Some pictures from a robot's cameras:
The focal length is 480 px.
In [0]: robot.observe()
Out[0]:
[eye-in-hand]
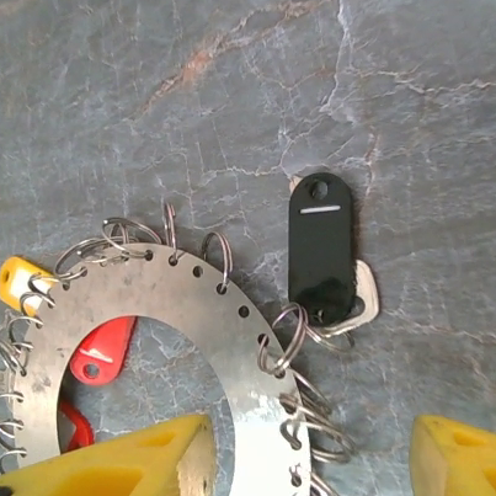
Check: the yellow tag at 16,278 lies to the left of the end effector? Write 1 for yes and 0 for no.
1
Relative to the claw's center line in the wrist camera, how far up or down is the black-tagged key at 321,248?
Up by 0.9 centimetres.
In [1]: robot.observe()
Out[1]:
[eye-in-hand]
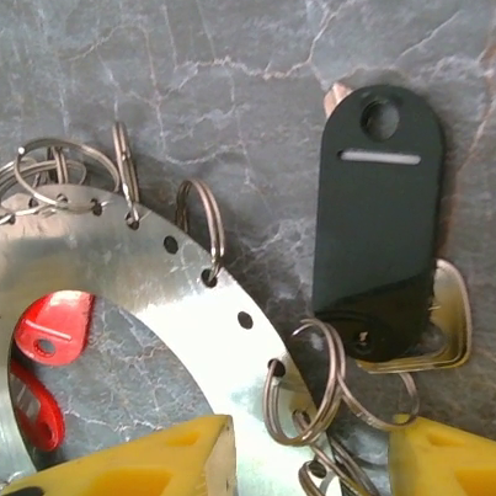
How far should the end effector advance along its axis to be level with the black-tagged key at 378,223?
Approximately 0.9 centimetres.
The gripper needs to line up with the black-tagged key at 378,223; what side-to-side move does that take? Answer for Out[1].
Right by 1.1 centimetres.
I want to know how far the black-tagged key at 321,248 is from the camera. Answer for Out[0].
Approximately 15.1 centimetres.
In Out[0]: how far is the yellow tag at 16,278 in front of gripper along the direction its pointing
Approximately 12.8 centimetres.
